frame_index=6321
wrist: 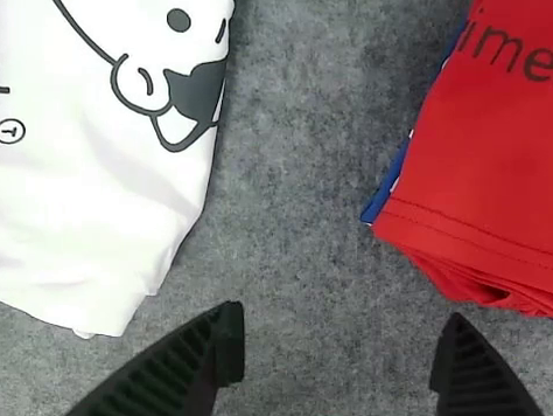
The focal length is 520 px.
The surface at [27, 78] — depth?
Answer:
234 millimetres
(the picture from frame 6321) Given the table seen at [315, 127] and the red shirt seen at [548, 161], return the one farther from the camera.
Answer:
The table
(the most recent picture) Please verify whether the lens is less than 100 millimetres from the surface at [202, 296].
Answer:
No
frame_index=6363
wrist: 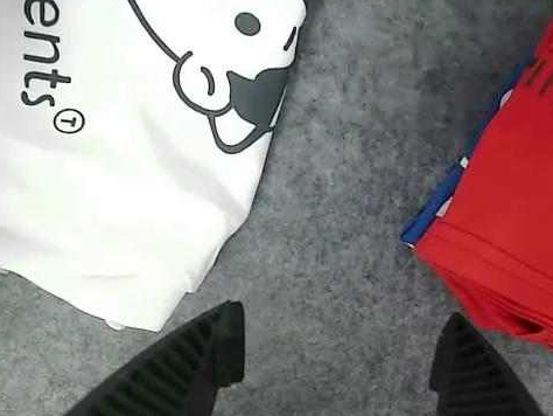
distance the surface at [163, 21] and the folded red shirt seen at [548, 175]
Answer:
167 millimetres
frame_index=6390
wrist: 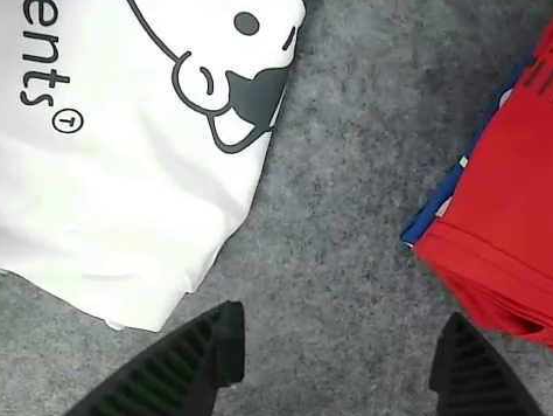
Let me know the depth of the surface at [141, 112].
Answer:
235 millimetres
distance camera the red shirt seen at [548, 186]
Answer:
207 millimetres
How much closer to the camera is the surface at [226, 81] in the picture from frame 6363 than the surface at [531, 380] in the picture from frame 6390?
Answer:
38 millimetres
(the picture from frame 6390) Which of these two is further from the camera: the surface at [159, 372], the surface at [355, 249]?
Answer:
The surface at [355, 249]
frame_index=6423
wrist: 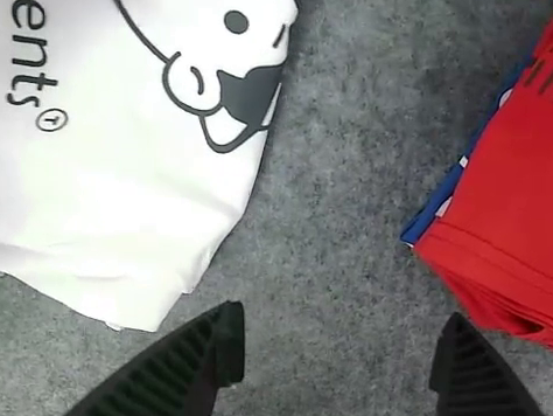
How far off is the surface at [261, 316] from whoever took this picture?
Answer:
256 millimetres
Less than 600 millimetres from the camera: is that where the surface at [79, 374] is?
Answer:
Yes
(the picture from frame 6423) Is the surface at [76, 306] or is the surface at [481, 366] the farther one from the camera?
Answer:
The surface at [76, 306]
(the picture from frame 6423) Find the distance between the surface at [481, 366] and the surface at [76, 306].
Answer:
199 millimetres
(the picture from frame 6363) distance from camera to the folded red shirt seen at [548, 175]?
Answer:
207 millimetres
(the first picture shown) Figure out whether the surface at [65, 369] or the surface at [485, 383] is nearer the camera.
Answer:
The surface at [485, 383]
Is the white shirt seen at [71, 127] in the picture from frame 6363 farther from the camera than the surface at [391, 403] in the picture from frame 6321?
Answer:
No
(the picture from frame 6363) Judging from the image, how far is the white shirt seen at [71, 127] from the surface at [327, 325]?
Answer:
148 millimetres
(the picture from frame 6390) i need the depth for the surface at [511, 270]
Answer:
209 millimetres
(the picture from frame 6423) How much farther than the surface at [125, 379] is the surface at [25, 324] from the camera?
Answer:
158 millimetres
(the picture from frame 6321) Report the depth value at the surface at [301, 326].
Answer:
257 millimetres
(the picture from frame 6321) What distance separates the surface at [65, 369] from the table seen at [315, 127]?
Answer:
170 millimetres
